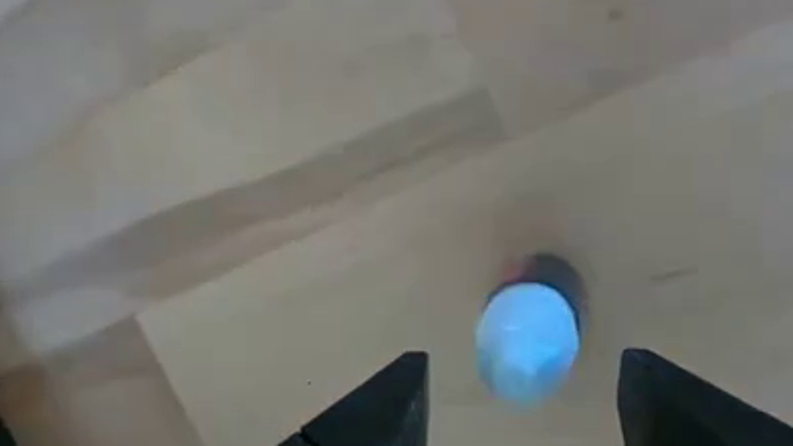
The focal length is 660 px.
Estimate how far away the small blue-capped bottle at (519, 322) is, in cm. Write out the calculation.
Physical size ≈ 1.9 cm
Opposite edges: (487, 307), (578, 352)
Size in pixels = √((578 − 487)² + (352 − 307)²) = 102 px
Depth = focal length × physical size ÷ size in pixels = 660 × 1.9 ÷ 102 = 12.3 cm
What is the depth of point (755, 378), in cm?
13.5
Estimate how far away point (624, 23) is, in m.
0.125
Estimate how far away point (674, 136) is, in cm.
12.8
